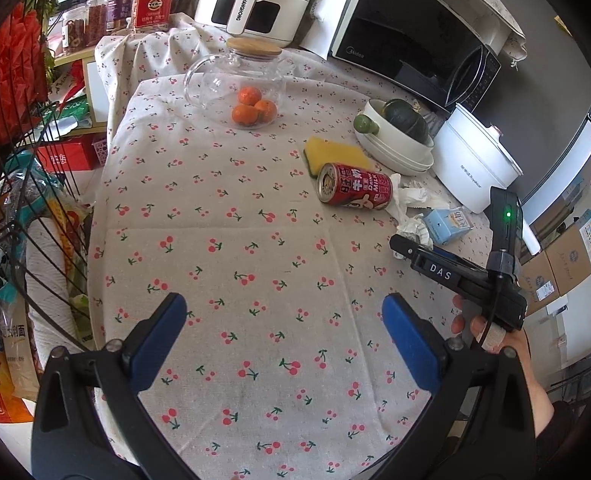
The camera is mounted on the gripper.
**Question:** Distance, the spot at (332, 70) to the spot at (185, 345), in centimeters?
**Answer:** Roughly 51.5 cm.

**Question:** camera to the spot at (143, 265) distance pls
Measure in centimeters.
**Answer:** It's about 17.0 cm away.

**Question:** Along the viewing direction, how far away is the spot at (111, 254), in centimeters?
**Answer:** 16.2 cm.

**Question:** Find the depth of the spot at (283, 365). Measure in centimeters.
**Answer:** 17.0 cm from the camera.

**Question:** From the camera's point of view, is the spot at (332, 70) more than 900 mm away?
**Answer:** no

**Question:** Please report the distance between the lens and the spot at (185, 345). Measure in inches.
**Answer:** That's 6.0 in.

